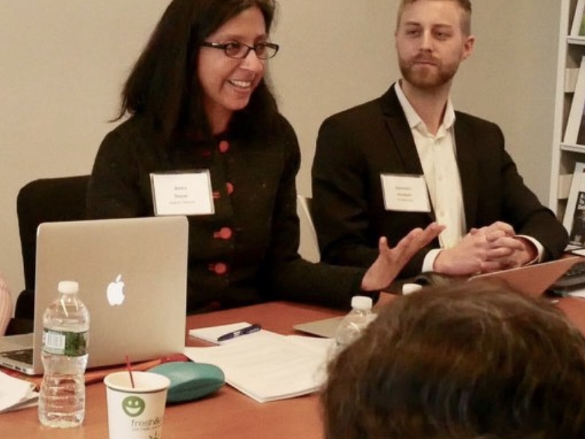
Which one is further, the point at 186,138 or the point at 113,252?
the point at 186,138

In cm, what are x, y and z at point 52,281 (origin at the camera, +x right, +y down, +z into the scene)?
(-39, 10, 244)

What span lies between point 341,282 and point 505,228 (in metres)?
0.37

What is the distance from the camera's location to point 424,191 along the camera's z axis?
3666mm

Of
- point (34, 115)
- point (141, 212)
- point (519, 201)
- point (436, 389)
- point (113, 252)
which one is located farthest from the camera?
point (34, 115)

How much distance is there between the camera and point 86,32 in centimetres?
475

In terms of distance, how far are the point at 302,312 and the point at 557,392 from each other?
6.78ft

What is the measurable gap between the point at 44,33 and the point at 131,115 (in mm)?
1378

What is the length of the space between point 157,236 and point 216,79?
80 centimetres

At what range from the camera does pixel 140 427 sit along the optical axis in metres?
2.15

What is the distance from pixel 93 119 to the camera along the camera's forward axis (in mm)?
4811

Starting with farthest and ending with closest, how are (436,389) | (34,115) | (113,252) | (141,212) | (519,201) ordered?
(34,115)
(519,201)
(141,212)
(113,252)
(436,389)

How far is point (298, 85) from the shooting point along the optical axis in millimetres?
5343

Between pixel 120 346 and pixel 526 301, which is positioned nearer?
pixel 526 301

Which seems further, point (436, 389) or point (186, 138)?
point (186, 138)

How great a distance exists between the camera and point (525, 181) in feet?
20.8

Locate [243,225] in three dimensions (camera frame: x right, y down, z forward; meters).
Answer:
(-0.11, 0.01, 3.38)

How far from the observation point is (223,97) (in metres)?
3.28

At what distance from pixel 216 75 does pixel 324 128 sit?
19.5 inches

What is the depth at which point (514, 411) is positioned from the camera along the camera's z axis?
3.67 ft

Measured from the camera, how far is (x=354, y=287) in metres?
3.18

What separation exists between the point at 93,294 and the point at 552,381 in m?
1.48

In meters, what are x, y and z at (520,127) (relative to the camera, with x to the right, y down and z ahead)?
(0.96, -0.39, 6.18)
